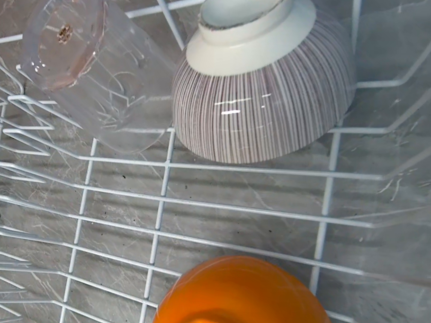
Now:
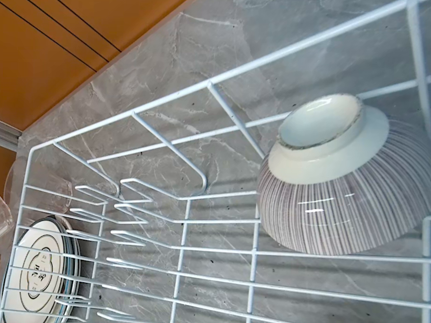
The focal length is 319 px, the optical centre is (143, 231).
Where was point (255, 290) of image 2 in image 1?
[166, 206]
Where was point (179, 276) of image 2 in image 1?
[86, 190]
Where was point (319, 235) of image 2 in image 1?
[230, 141]
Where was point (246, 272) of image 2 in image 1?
[158, 187]
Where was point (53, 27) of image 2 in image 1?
out of view
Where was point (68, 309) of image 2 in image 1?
out of view
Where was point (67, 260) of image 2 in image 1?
out of view
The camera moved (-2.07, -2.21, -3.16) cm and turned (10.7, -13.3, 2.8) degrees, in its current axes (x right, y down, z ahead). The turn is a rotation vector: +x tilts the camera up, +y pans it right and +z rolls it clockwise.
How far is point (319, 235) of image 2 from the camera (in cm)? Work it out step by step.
Match in image 1: (230, 141)
Lens distortion: small, but non-square pixels can throw off triangulation
Estimated depth ≈ 20.0 cm
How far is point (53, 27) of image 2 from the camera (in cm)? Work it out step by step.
Match in image 1: out of view, so can't triangulate
Estimated depth ≈ 53.9 cm
